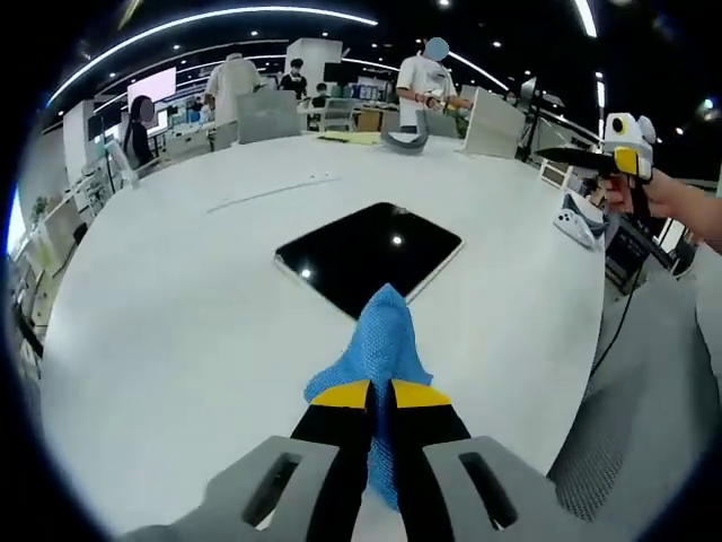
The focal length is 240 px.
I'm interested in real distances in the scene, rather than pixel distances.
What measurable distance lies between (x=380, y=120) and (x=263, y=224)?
4826 millimetres

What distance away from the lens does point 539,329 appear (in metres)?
0.233

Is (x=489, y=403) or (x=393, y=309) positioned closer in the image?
(x=393, y=309)

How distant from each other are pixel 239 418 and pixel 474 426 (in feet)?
0.605

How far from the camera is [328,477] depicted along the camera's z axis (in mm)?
45

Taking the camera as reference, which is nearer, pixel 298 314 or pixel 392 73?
pixel 298 314

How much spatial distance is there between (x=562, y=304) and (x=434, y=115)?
1574 millimetres

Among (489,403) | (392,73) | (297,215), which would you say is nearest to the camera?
(489,403)

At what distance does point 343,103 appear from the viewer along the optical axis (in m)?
2.458

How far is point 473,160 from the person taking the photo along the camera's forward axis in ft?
2.892

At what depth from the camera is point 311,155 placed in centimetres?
62.9

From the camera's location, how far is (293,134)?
55.28 inches

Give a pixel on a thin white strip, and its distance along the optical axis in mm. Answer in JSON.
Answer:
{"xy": [271, 193], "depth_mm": 410}

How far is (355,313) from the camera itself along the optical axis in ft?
0.736

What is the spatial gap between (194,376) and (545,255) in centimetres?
54.2

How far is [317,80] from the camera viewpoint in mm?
3997

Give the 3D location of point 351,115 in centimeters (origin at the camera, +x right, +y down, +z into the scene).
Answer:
(-30.2, -218.0, 269.6)

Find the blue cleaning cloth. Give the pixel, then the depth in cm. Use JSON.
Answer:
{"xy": [378, 350], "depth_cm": 12.7}

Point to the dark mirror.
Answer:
(371, 259)

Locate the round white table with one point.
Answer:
(169, 328)

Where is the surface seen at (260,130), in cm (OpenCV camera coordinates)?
(-74.6, -95.9, 122.0)
